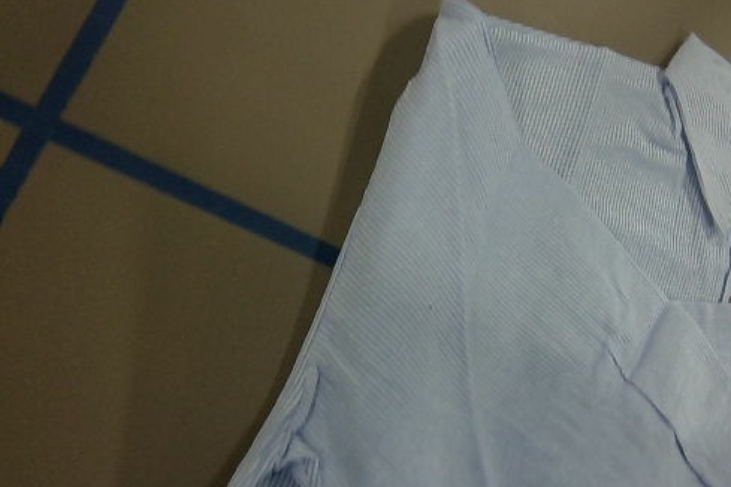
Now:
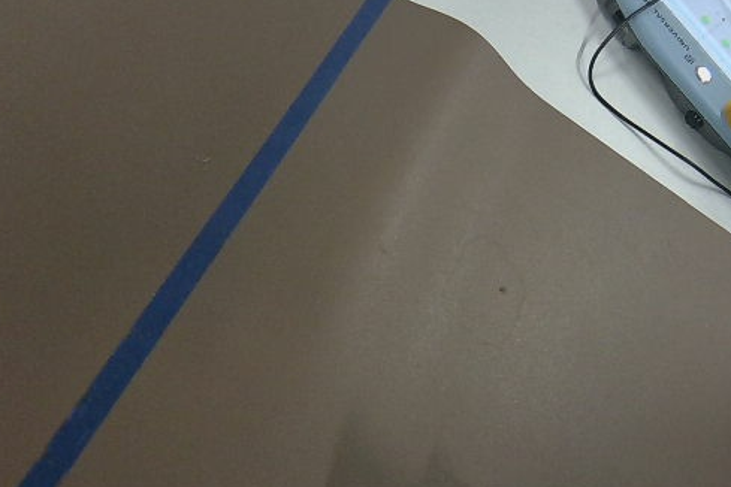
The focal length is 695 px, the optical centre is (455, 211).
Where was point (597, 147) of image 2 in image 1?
out of view
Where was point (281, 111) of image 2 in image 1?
out of view
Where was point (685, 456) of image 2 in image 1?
out of view
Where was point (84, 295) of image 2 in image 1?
out of view
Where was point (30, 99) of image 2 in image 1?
out of view
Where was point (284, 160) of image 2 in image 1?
out of view
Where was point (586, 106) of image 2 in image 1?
out of view
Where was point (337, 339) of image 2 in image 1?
out of view
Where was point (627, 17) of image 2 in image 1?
out of view
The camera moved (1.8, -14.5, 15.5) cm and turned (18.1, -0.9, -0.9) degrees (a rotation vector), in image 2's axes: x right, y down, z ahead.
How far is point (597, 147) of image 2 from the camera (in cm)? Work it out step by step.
Match in image 1: out of view, so can't triangulate
Depth ≈ 38.4 cm
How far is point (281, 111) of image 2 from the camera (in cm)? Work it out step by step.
Match in image 1: out of view, so can't triangulate
Depth ≈ 30.2 cm
